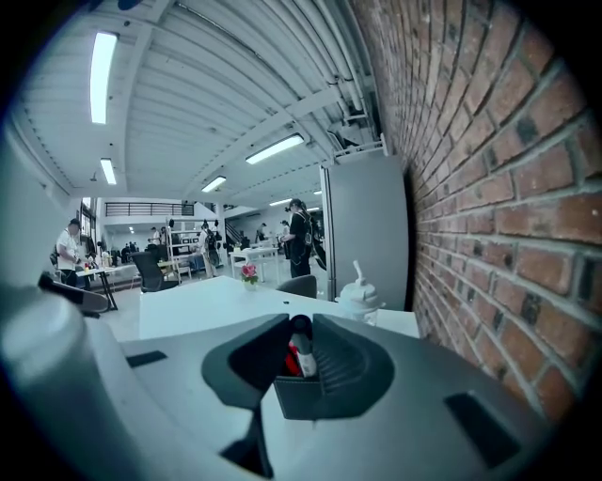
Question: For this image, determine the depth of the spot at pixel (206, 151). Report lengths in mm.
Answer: Roughly 2347 mm.

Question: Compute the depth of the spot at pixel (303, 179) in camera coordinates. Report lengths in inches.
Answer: Roughly 177.0 in.

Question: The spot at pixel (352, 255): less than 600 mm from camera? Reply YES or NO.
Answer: NO.

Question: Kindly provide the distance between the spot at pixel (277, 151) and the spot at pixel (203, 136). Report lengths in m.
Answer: Roughly 1.410 m.

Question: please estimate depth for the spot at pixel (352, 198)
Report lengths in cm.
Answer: Roughly 90.6 cm.

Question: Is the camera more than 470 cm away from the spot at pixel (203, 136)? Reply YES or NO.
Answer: NO.

